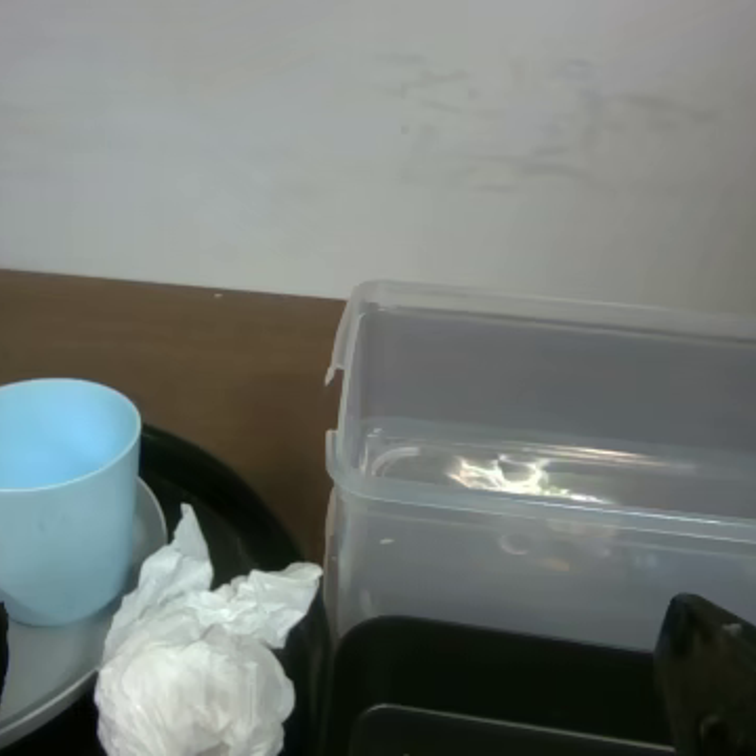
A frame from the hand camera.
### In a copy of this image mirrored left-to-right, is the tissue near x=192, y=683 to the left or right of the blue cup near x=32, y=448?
left

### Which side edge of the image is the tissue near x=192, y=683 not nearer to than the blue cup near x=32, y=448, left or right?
left

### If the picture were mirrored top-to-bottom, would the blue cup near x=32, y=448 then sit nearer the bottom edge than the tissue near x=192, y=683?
yes

